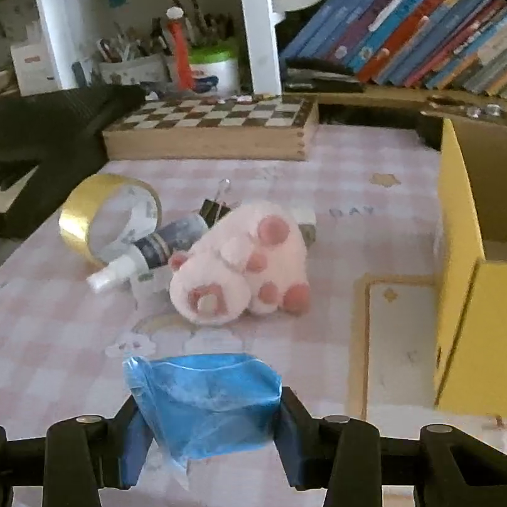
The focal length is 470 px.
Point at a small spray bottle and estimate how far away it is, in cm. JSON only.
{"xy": [150, 248], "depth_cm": 40.3}
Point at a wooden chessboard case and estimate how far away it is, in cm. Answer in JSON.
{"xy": [213, 129], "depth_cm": 58.3}
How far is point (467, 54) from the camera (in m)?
0.603
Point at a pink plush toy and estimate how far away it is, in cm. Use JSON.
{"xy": [241, 267], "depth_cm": 32.8}
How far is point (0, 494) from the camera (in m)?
0.071
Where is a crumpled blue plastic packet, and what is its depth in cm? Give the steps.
Location: (206, 405)
Edges: (202, 354), (205, 458)
Size in pixels = √((205 - 202)² + (458 - 354)²) = 104 px
Real size ≈ 2.9 cm
Depth = focal length × real size / size in pixels = 470 × 2.9 / 104 = 13.1 cm
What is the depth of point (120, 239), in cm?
45.9
